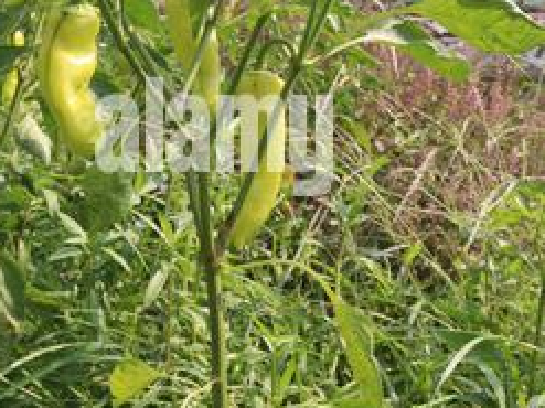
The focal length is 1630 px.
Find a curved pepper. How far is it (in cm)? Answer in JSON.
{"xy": [250, 142], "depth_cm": 102.6}
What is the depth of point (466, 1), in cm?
99.7
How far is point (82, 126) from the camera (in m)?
0.970
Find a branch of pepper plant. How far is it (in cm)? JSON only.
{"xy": [287, 87], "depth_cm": 100.1}
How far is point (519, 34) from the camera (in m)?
0.989
